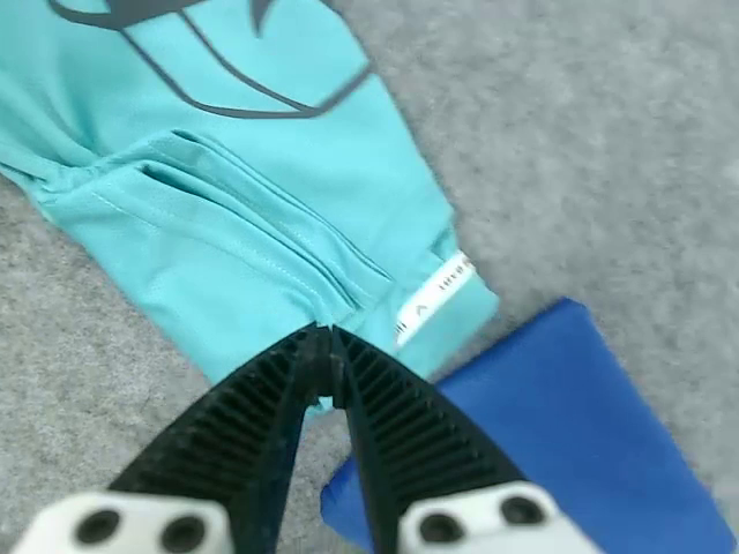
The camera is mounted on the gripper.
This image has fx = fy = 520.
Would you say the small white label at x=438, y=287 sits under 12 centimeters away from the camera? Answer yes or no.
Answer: No
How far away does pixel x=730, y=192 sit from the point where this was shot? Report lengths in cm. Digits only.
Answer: 24.6
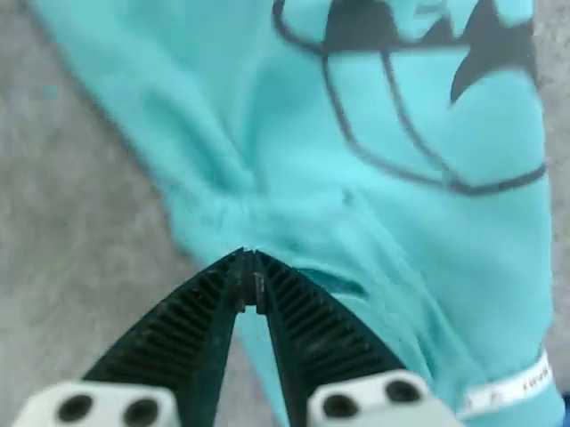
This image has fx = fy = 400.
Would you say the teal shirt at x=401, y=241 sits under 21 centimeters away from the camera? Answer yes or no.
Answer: Yes
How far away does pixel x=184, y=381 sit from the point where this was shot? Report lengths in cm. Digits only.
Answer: 8.1
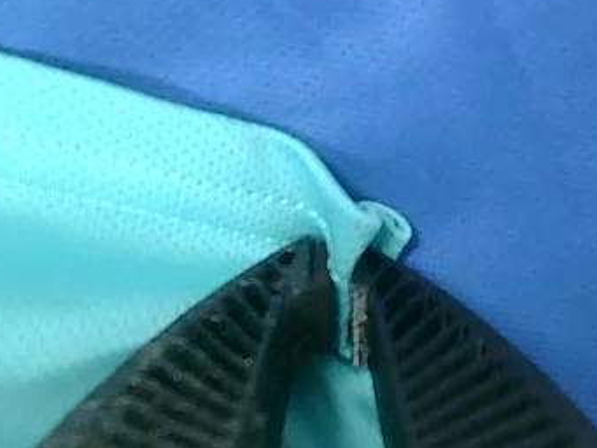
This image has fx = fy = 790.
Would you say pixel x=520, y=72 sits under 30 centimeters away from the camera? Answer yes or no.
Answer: Yes
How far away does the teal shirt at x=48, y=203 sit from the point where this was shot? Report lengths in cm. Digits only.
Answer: 12.0
